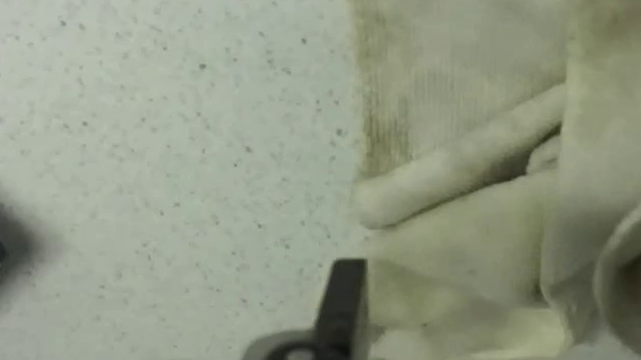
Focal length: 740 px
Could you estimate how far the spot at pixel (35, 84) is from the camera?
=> 28.4 cm
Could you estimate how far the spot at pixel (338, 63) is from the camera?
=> 24.8 cm
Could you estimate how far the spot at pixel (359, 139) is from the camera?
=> 26.2 cm
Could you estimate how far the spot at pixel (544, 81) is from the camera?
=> 22.2 cm
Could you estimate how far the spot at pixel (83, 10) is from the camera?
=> 26.2 cm
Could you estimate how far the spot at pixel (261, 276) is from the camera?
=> 31.1 cm
